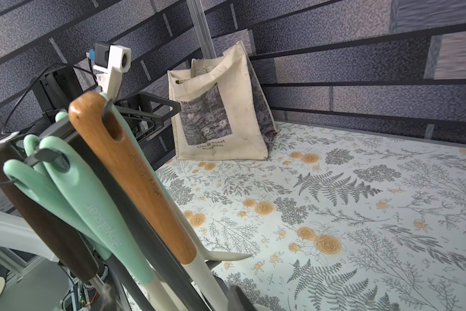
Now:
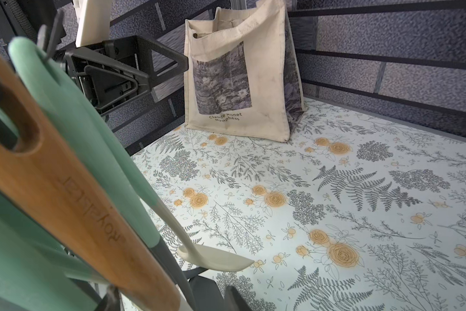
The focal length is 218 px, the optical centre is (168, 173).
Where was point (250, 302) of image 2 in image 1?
[256, 300]
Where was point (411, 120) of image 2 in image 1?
[363, 128]
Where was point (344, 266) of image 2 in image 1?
[330, 254]
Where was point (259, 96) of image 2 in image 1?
[237, 124]
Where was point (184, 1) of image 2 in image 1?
[164, 56]
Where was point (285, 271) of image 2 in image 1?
[282, 267]
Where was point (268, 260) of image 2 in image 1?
[266, 261]
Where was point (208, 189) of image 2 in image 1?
[204, 209]
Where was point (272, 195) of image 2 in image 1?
[261, 205]
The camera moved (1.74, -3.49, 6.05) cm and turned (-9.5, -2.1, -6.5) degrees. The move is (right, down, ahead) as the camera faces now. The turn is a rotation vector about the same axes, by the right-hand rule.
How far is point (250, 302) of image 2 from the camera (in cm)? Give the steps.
Match in image 1: (256, 300)
Lens distortion: small, but non-square pixels can throw off triangulation
Estimated depth ≈ 36.3 cm
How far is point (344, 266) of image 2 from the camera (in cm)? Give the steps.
Match in image 1: (330, 254)
Lens distortion: small, but non-square pixels can throw off triangulation
Estimated depth ≈ 35.0 cm
